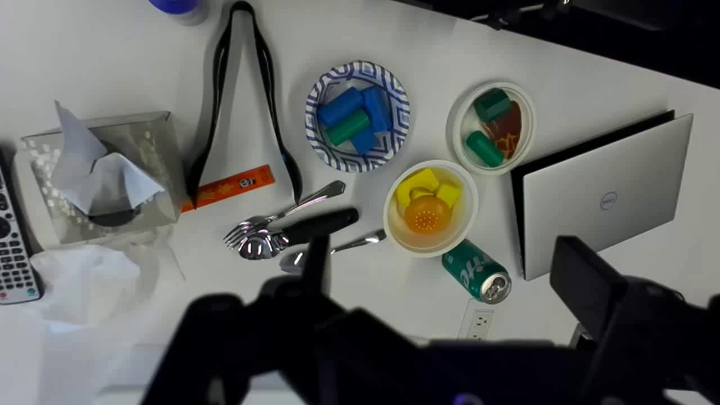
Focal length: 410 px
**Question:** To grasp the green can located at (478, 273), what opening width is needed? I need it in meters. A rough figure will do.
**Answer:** 0.06 meters

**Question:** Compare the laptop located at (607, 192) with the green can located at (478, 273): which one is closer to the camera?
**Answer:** the green can

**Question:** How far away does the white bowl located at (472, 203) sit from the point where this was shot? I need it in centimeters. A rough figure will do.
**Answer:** 64 centimeters

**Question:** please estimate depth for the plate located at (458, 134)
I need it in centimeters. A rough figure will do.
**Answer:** 64 centimeters

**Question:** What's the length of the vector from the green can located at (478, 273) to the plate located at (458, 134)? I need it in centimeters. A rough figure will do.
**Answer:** 22 centimeters

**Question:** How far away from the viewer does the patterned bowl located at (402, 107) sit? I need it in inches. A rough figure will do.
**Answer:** 23 inches

